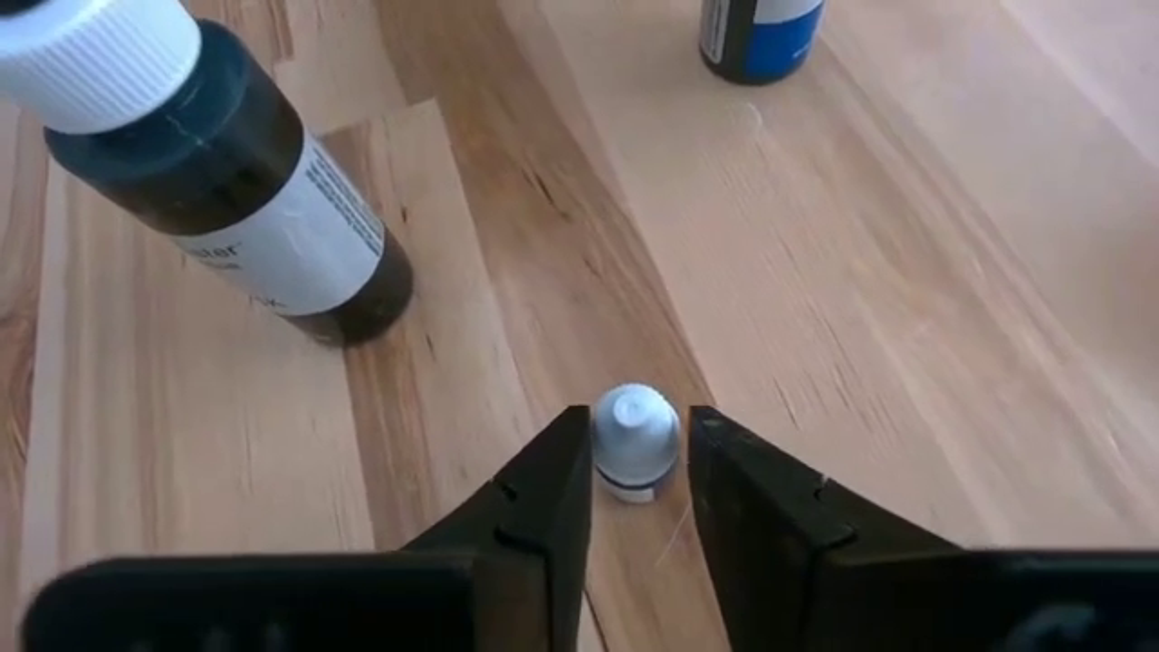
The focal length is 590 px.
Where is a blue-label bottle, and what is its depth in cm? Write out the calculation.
Location: (757, 33)
Endpoints: (699, 42), (812, 42)
Size in the image = 812 - 699 = 113 px
Real size ≈ 3.3 cm
Distance from the camera = focal length × real size / size in the image = 590 × 3.3 / 113 = 17.2 cm
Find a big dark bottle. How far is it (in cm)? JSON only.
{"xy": [216, 167], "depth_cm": 9.6}
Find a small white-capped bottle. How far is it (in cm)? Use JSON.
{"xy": [632, 441], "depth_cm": 10.3}
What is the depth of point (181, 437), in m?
0.15
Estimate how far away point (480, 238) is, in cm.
16.9
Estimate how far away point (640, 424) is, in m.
0.10
